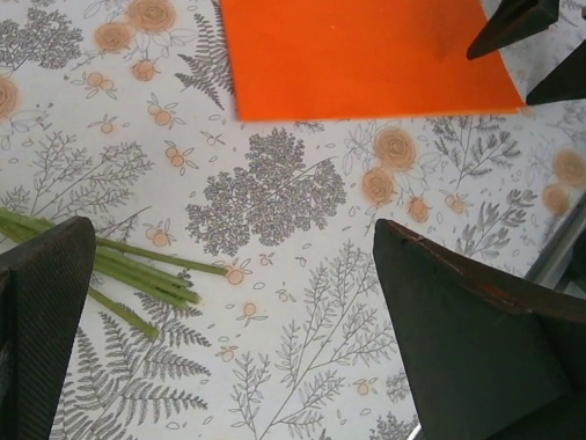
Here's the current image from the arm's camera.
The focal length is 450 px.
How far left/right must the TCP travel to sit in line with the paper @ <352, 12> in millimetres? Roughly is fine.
My estimate is 113 mm to the right.
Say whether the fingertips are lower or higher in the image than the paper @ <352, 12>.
The fingertips are lower in the image.
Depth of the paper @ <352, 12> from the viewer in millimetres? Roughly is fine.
Roughly 429 mm.
